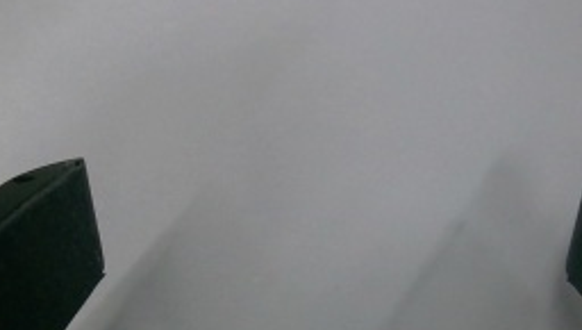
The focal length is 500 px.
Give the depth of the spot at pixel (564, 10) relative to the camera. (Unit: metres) Roughly 0.138 metres from the viewpoint.
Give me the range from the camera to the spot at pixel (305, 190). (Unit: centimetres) Maybe 11.9 centimetres.
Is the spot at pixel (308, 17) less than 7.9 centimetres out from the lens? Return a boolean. false
